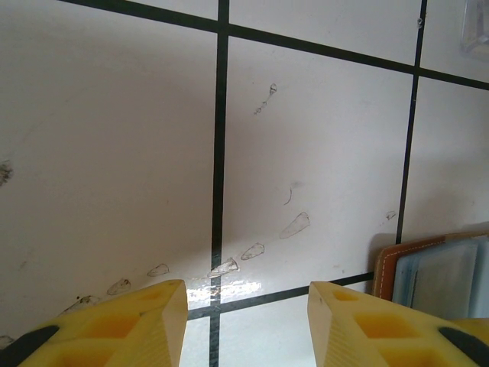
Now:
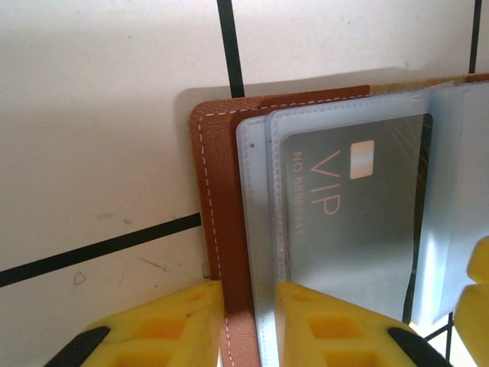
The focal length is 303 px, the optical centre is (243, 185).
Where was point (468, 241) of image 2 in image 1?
out of view
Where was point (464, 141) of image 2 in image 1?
out of view
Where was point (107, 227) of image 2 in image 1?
[335, 273]
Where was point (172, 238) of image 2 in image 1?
[357, 284]
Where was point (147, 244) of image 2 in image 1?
[347, 286]
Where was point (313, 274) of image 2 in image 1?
hidden
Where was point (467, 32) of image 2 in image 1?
out of view
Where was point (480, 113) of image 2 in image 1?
out of view
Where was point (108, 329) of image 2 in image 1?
on the gripper
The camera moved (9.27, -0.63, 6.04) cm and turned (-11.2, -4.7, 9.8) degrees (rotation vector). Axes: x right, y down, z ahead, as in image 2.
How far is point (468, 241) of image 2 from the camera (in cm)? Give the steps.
Match in image 1: out of view, so can't triangulate
Depth by eye ≈ 11.8 cm
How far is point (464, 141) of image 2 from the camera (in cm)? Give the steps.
Match in image 1: out of view, so can't triangulate
Depth by eye ≈ 10.2 cm
